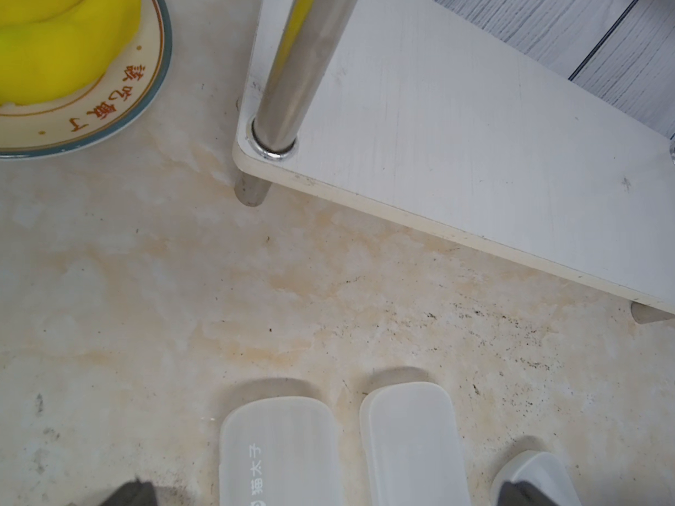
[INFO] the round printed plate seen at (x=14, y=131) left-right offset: Left: 6.8 in.
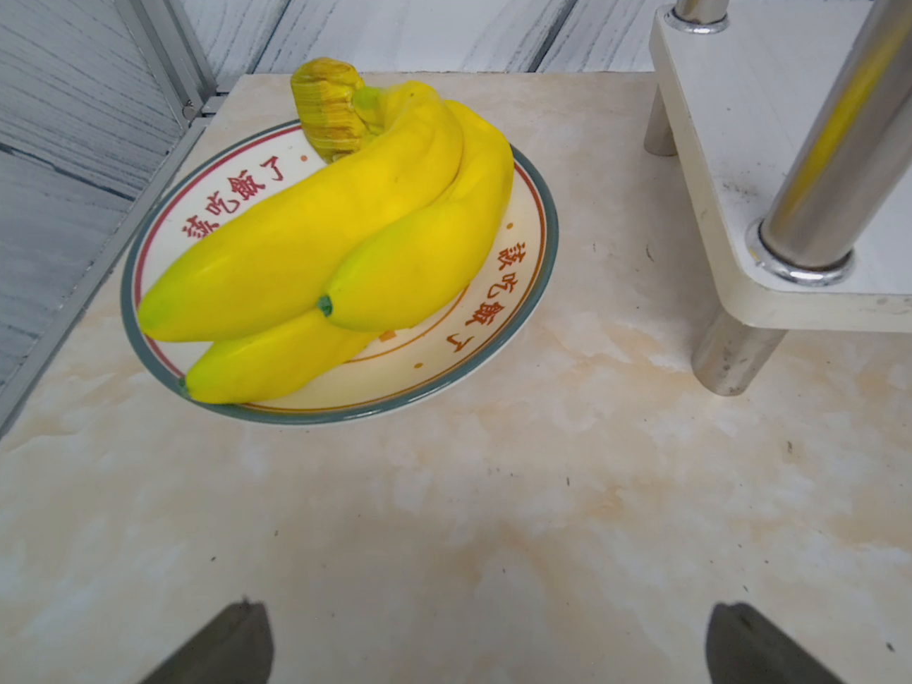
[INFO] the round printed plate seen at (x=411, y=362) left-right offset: Left: 1.0 in.
